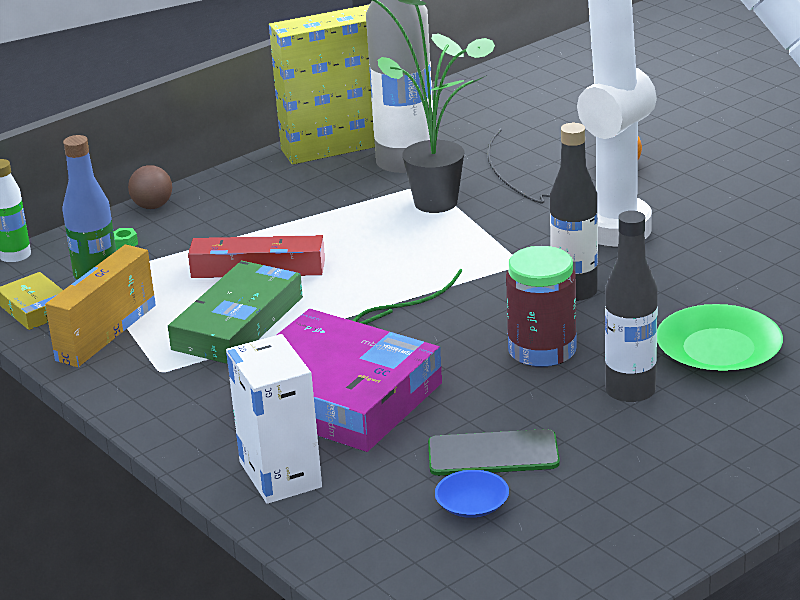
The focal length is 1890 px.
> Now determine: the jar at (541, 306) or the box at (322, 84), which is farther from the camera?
The box.
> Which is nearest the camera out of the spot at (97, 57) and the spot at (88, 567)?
The spot at (88, 567).
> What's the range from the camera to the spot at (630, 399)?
~222 cm.
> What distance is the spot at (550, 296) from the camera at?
~224 cm.
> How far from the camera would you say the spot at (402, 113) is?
~272 cm.
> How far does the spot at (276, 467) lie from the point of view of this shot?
~207 cm.
